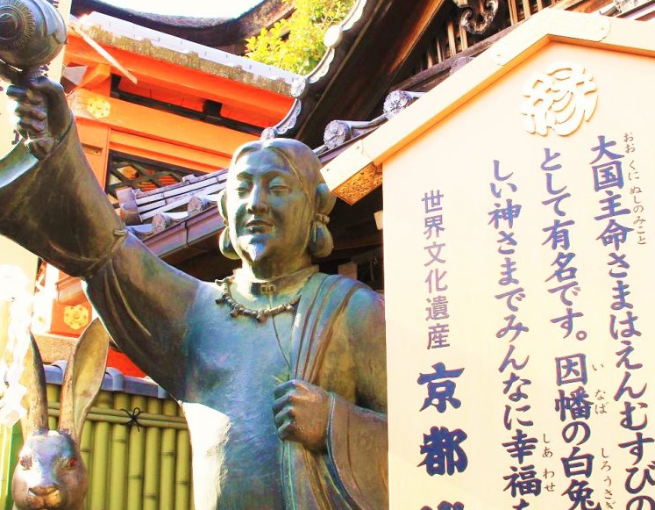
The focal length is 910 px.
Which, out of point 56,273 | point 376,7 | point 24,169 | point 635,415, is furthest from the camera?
point 56,273

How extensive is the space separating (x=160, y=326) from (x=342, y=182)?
721 mm

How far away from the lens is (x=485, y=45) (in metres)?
5.63

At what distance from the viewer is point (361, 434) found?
256 cm

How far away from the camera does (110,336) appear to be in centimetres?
287

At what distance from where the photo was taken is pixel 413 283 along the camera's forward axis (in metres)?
2.53

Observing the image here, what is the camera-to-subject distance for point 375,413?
8.64 feet

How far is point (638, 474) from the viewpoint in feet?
6.78

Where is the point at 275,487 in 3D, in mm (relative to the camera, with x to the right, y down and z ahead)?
(-140, 631, 2472)

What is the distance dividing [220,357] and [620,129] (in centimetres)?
132

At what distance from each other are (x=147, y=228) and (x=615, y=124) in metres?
4.25

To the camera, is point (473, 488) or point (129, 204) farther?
point (129, 204)

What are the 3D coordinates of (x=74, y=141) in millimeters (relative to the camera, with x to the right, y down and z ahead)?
(-708, -317, 2567)

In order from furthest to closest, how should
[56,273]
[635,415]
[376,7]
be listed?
[56,273], [376,7], [635,415]

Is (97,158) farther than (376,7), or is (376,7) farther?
(97,158)

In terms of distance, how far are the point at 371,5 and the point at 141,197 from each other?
2.40 meters

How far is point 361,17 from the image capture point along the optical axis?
5.91 meters

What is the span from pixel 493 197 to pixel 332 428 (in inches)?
30.6

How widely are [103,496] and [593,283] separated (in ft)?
15.3

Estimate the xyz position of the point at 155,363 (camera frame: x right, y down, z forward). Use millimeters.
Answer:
(-536, 339, 2855)

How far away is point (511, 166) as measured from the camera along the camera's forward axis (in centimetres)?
252

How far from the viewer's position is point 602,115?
2437 mm

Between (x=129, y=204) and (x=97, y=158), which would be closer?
(x=129, y=204)
